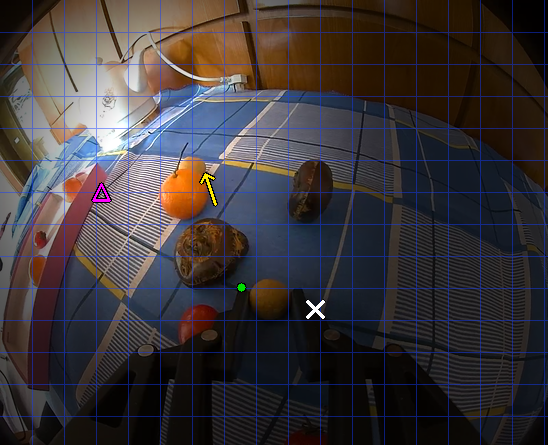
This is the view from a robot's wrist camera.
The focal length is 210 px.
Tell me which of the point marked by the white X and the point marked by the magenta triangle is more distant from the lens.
point marked by the magenta triangle
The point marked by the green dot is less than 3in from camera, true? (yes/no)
No
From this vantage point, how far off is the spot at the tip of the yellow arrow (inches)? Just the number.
7.5
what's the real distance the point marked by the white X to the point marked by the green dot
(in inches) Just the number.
1.9
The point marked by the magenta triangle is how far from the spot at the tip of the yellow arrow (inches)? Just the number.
5.9
